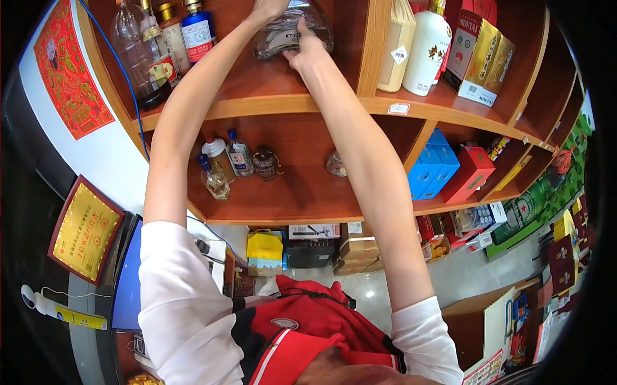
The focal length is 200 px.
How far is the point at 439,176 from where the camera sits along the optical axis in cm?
59.7

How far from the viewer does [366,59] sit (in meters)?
0.240

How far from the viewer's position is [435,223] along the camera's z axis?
1.064 m

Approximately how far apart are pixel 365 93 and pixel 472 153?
2.030 ft

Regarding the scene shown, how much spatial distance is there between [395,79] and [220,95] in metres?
0.315

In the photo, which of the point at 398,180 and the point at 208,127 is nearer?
the point at 398,180

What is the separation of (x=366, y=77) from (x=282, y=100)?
5.60 inches

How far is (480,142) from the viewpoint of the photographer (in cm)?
66.4

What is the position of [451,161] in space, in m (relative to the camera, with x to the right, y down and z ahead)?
(0.546, -0.072, 0.545)

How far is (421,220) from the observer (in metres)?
1.161

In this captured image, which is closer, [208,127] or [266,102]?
[266,102]

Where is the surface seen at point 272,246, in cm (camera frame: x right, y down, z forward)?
(-17.7, 44.4, 128.0)

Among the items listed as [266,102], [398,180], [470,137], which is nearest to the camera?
[398,180]

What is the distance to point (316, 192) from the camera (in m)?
0.757

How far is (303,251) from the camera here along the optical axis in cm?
113.9

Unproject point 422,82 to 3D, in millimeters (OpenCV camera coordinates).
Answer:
(239, -191, 290)

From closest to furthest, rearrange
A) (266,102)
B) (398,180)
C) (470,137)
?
(398,180)
(266,102)
(470,137)

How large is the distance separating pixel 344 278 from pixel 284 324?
1.458m

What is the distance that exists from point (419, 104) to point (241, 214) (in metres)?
0.658

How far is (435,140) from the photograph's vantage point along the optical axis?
0.612 m

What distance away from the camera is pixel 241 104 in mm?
301

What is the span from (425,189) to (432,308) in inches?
25.74
